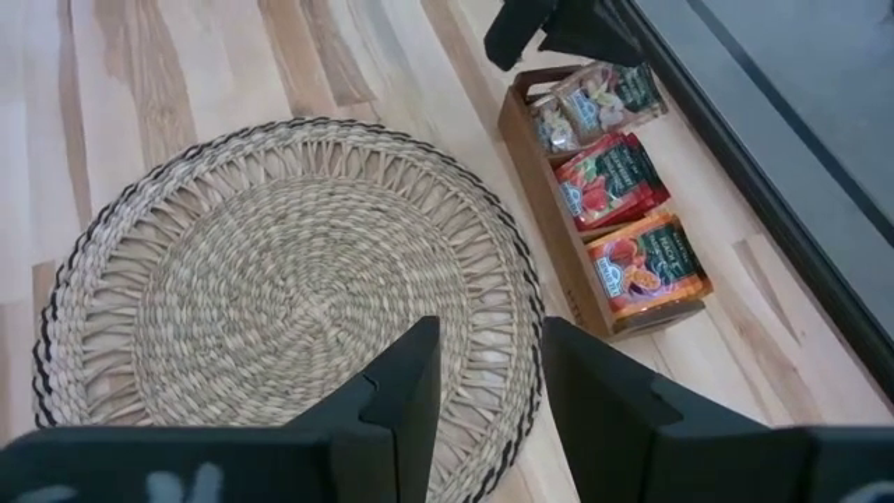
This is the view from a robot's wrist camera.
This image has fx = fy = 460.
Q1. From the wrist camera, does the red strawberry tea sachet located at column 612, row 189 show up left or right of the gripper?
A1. Right.

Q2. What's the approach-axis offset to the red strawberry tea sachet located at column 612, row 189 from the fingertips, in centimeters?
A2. 26.2 centimeters.

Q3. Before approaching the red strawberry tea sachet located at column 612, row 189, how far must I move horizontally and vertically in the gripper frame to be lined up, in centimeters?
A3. 12.0 centimeters to the right / 2.4 centimeters down.

